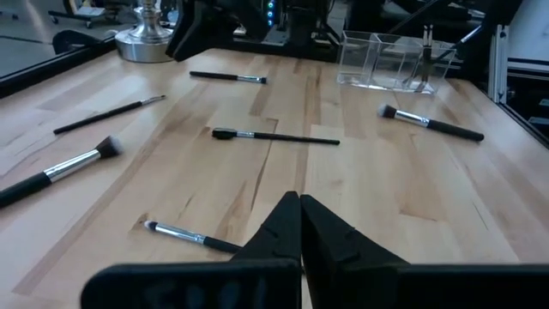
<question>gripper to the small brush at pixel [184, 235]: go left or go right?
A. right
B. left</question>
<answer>B</answer>
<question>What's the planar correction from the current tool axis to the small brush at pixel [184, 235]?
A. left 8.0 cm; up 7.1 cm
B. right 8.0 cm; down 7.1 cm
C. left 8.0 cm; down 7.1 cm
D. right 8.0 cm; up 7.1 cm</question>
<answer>C</answer>
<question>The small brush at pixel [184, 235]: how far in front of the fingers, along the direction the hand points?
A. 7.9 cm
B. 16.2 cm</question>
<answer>A</answer>
